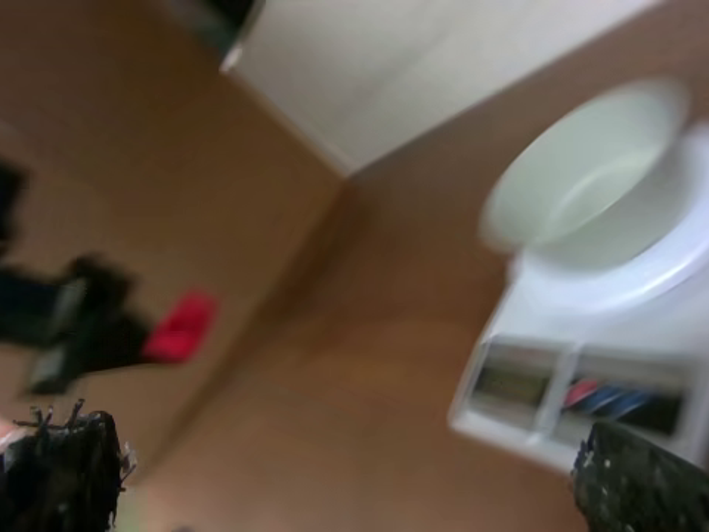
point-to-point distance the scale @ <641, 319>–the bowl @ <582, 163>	125mm
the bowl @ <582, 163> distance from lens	326mm
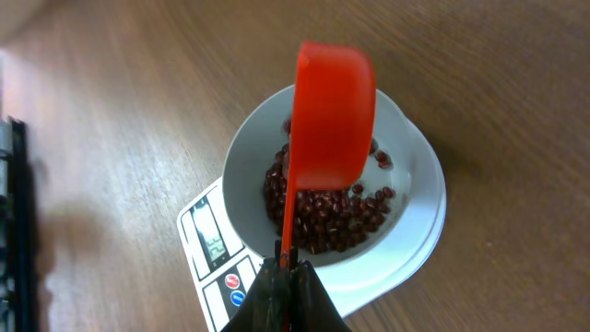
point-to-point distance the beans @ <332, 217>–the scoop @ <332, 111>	107mm
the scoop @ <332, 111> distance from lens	106mm
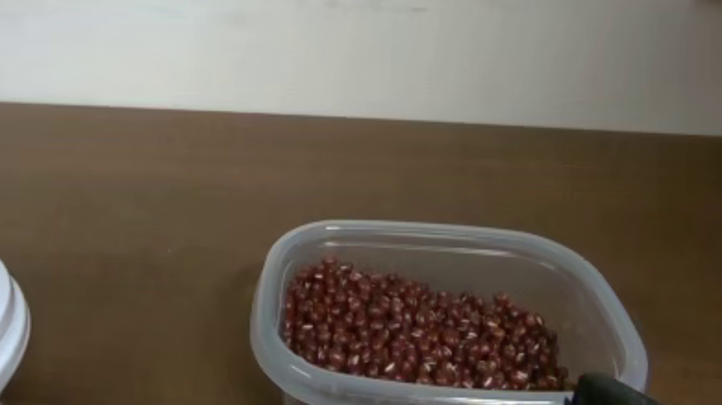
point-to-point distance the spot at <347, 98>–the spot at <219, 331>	332mm
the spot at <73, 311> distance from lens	344mm
